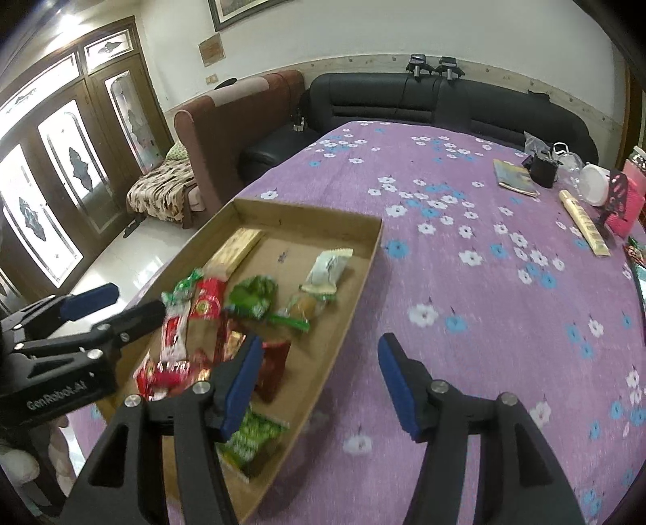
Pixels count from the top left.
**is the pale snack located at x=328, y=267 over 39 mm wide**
Nope.

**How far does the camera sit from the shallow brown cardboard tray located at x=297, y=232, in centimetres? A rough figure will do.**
29 cm.

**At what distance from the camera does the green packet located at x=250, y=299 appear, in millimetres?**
202 mm.

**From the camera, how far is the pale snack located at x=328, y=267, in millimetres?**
227 mm.

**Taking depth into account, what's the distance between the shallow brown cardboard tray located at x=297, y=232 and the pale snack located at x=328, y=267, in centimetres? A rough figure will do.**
9 cm.

